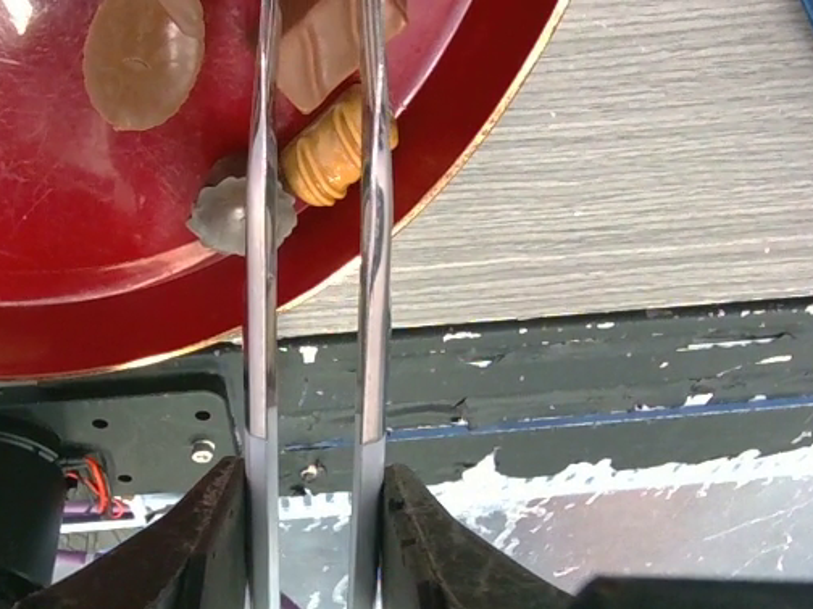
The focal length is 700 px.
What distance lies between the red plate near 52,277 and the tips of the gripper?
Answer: Around 12.4 centimeters.
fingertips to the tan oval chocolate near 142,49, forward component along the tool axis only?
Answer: Around 7.1 centimeters.
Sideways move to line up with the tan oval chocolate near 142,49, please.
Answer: 3.6 centimeters to the left.
